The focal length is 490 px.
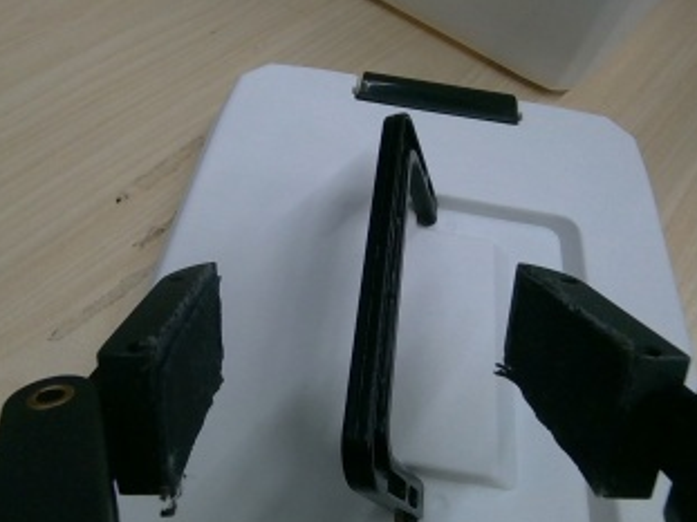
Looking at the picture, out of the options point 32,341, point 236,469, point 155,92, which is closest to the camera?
point 236,469

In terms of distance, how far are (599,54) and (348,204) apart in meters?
0.16

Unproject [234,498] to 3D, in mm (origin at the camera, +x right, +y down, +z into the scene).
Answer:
(-31, 64, 128)

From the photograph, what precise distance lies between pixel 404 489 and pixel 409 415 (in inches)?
1.07

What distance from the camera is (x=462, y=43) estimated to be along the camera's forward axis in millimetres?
269

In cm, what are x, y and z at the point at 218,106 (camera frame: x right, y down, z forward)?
(-6.3, -7.5, 23.3)

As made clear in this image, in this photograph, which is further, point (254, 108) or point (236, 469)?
point (254, 108)

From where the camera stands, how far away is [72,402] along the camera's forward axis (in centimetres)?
6.3

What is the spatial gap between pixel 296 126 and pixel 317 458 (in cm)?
12.6

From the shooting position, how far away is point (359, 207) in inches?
7.03

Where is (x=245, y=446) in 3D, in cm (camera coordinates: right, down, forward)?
(-2.9, 5.2, 13.5)

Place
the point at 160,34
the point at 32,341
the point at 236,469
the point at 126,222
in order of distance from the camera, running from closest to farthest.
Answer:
the point at 236,469 < the point at 32,341 < the point at 126,222 < the point at 160,34

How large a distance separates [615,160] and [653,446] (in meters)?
0.16

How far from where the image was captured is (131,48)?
24.8 centimetres

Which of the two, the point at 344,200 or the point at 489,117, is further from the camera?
the point at 489,117

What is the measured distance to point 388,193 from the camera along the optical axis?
0.13m

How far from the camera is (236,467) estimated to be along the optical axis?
0.13 metres

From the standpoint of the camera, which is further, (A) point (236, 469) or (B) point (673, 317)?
(B) point (673, 317)

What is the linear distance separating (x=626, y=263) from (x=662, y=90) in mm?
150

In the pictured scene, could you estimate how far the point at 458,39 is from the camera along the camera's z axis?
0.27 m

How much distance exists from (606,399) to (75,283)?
17.7 centimetres

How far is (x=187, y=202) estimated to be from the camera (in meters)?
0.17

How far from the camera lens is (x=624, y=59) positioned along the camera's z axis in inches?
11.09
